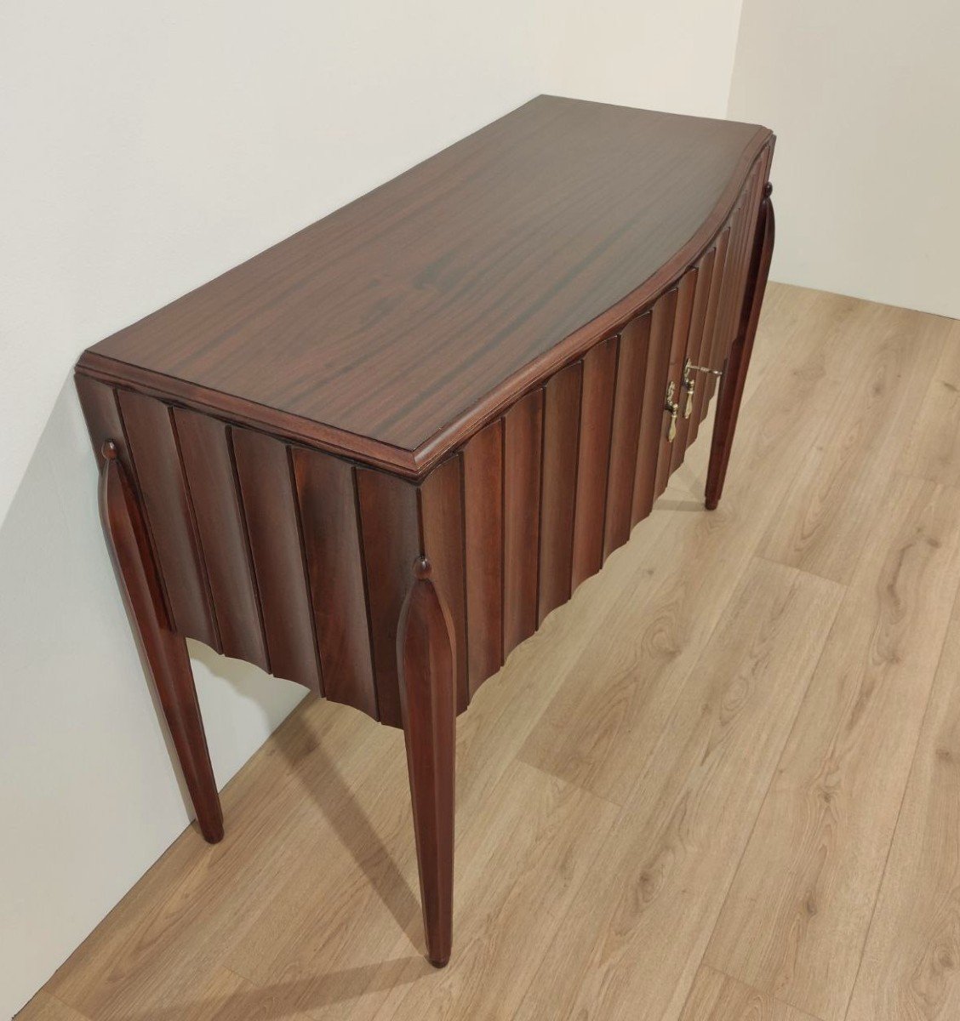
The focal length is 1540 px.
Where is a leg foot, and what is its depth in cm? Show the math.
Position in the image: (431, 750)
Edges: (422, 557), (440, 965)
Apparent size = sqrt((440 - 422)**2 + (965 - 557)**2) = 408 px
Actual size ~ 54.2 cm
Distance = focal length * actual size / apparent size = 1540 * 54.2 / 408 = 204.6 cm
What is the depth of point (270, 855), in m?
2.585
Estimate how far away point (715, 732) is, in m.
2.806
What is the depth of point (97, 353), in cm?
202.0
